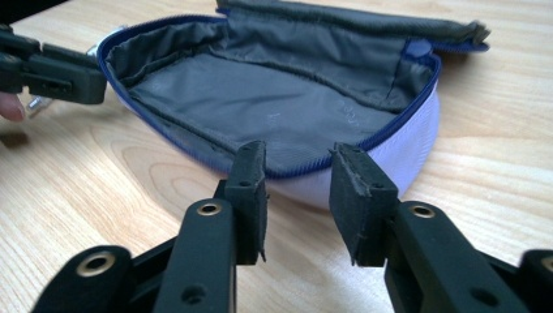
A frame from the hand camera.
> How far away does pixel (401, 268) sit from the point where this was shot? No need to be exact.
3 inches
> How far does the camera sit from pixel (222, 58)? No need to be exact.
10 inches
> From the camera, how far is pixel (397, 274)? No need to be exact.
3 inches
